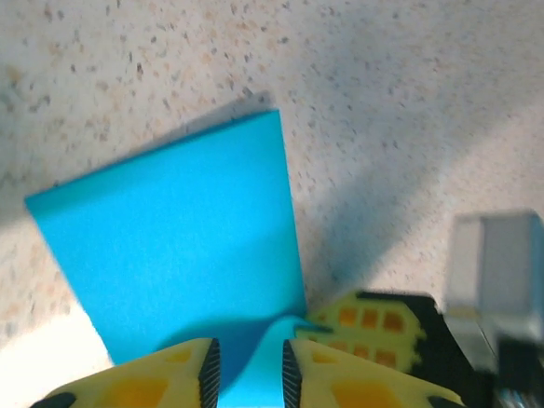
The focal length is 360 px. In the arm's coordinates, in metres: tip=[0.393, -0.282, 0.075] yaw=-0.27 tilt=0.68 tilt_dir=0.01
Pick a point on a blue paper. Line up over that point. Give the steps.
Blue paper: pixel (172, 242)
Spot straight below the gripper: (152, 273)
Offset right in the picture ≈ 0.009 m
Offset up in the picture ≈ 0.011 m
Picture right, in the arm's axes = (cos(yaw), sin(yaw)) = (cos(-0.27), sin(-0.27)) = (0.964, -0.267)
Picture up, in the arm's axes = (-sin(yaw), cos(yaw)) = (0.267, 0.964)
Move = offset right * picture right + offset up * picture up = 0.009 * (0.964, -0.267) + 0.011 * (0.267, 0.964) = (0.012, 0.008) m
New position = tip + move = (0.393, -0.282) + (0.012, 0.008) = (0.405, -0.274) m
Length of the move = sqrt(0.012^2 + 0.008^2) = 0.014 m
Lined up to begin with (within 0.02 m)? 0.014 < 0.02, so yes
